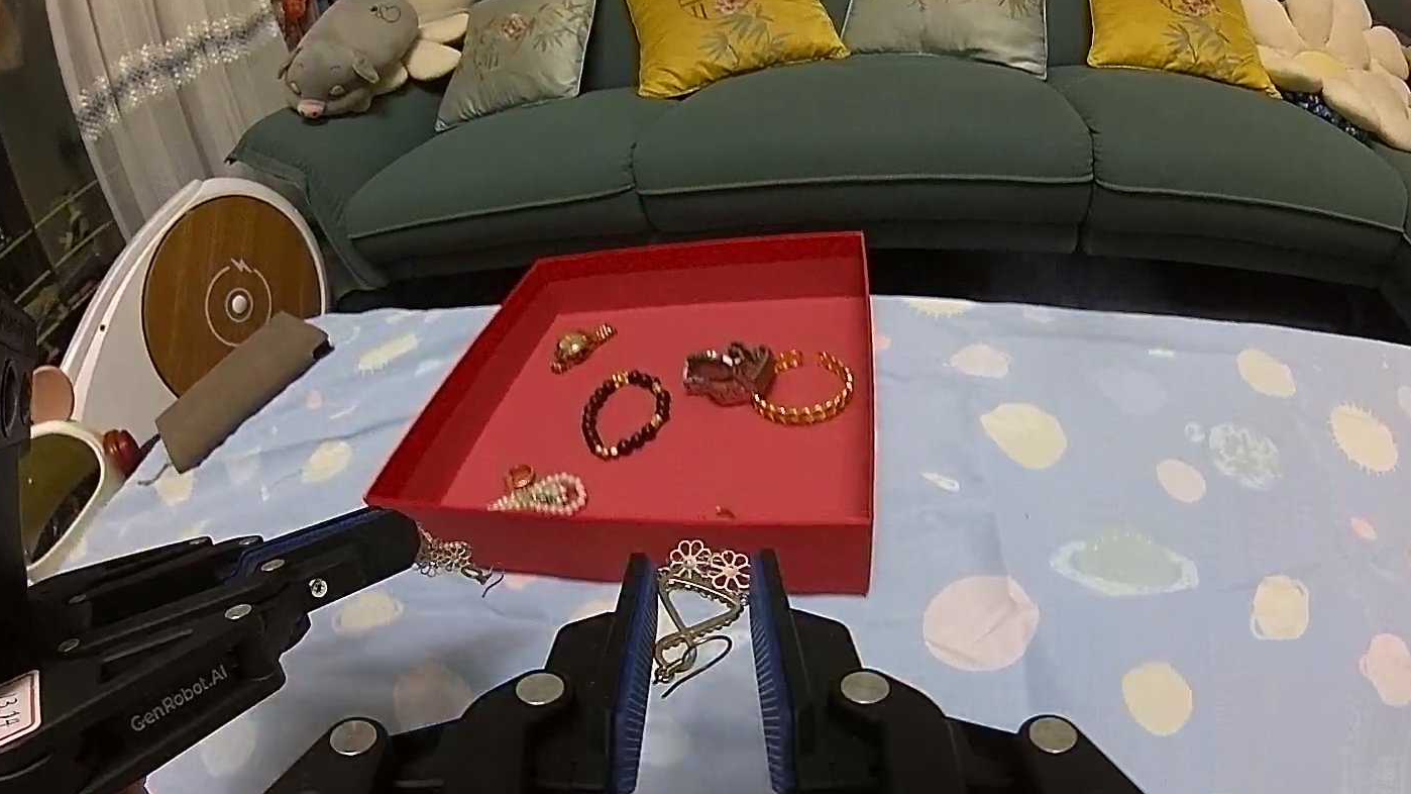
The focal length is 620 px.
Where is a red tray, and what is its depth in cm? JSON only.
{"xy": [797, 488], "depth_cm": 29.4}
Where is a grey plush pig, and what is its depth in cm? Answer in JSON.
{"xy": [348, 60], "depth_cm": 103.1}
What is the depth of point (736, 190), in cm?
87.6
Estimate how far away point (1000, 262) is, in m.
1.014
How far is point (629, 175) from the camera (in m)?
0.931
